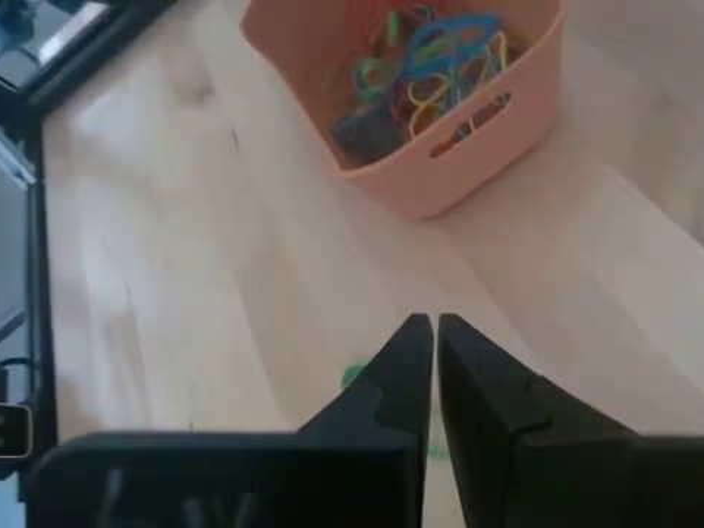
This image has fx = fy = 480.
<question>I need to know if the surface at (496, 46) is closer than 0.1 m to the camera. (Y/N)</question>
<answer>N</answer>
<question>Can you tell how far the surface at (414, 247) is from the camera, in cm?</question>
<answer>28.7 cm</answer>
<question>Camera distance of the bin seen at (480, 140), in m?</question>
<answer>0.237 m</answer>
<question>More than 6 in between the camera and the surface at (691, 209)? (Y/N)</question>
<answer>Y</answer>
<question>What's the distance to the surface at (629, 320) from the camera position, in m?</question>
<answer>0.213 m</answer>
